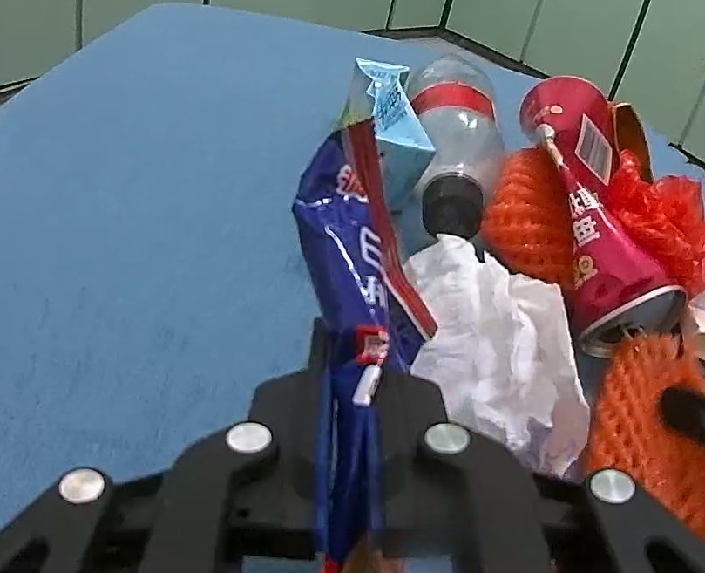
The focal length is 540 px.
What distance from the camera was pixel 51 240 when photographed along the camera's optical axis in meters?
0.22

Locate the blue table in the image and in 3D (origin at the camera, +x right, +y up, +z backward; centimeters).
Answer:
[39,289], at (-12.9, -0.5, -19.5)

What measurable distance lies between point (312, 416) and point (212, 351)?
11.9 centimetres

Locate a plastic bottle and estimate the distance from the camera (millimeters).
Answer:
(457,140), 265 millimeters

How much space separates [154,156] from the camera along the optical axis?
0.28 metres

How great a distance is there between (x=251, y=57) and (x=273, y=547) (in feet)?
1.39

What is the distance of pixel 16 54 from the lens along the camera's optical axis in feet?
3.77

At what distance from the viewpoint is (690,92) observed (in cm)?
171.6

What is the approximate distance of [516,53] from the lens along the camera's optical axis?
220.6cm

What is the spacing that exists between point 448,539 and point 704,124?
2.26 m

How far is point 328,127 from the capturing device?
34.6 centimetres

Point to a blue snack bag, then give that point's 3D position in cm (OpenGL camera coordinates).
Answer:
(344,228), at (-0.2, 1.3, -11.7)

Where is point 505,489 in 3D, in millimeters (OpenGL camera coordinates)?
(21, -28, -68)

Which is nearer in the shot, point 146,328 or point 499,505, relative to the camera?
point 499,505

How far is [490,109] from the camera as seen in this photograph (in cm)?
28.6

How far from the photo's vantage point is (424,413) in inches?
3.50

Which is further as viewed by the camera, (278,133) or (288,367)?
(278,133)

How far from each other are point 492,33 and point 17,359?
99.19 inches

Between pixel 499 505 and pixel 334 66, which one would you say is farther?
pixel 334 66

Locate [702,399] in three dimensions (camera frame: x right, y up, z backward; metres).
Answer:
(0.122, -0.044, -0.157)
